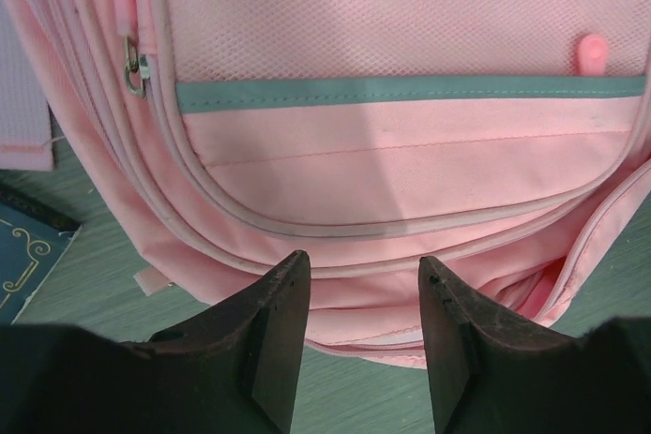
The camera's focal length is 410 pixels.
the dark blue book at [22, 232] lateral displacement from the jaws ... 16 cm left.
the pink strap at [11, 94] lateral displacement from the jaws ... 16 cm left.
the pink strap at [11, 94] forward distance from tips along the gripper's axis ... 8 cm.
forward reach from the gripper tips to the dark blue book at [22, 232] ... 3 cm.
